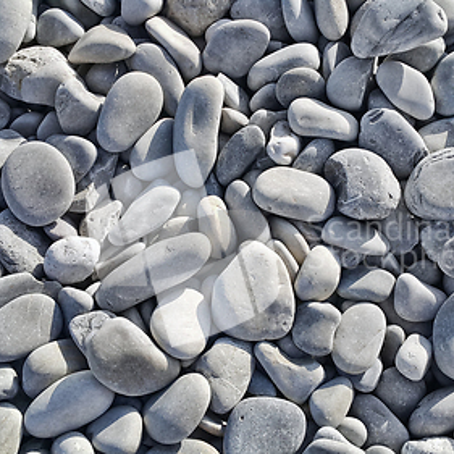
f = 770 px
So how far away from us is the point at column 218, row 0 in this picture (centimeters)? 48.1 centimeters, roughly.
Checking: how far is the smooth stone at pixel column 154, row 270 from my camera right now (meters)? Maybe 0.426 meters.
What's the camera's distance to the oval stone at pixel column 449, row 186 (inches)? Somewhere near 17.1 inches.
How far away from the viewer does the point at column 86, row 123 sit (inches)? I'd say 18.0 inches.
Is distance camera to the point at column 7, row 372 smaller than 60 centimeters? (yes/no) Yes.
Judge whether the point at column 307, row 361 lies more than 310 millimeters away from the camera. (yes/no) Yes.
